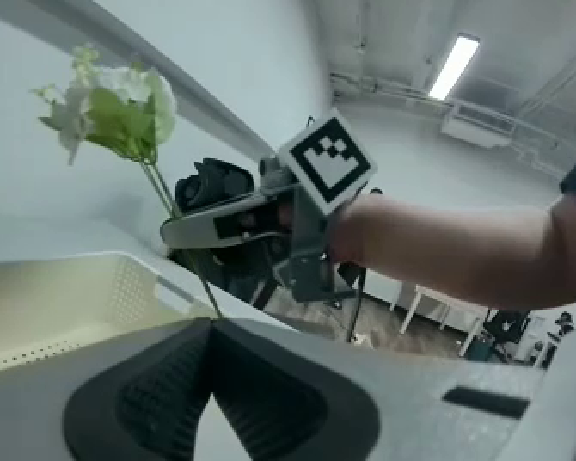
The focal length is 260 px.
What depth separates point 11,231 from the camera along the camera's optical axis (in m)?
0.44

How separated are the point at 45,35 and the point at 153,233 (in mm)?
1153

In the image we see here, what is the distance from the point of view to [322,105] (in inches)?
145.79

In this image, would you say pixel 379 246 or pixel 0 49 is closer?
pixel 379 246

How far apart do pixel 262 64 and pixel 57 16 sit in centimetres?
141.7

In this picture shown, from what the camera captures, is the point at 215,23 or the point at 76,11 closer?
the point at 76,11

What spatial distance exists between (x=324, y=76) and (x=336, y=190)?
12.498ft

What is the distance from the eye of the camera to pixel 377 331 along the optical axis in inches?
127.17

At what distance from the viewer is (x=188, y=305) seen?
0.36 m

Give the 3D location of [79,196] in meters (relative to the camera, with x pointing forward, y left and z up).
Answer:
(0.842, 0.852, 0.123)

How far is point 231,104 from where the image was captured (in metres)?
1.46

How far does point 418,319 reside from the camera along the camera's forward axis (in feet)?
14.03

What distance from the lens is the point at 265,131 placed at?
2.08m

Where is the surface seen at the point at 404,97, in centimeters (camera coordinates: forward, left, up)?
(372.5, -189.0, 196.3)

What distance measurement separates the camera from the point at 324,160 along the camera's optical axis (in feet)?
0.66

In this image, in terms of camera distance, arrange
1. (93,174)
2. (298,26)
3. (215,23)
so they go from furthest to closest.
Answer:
(298,26)
(215,23)
(93,174)

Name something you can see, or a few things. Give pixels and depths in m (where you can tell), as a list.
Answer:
- basket (9, 310): 0.202 m
- flowers (114, 114)

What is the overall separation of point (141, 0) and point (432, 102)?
14.011 ft
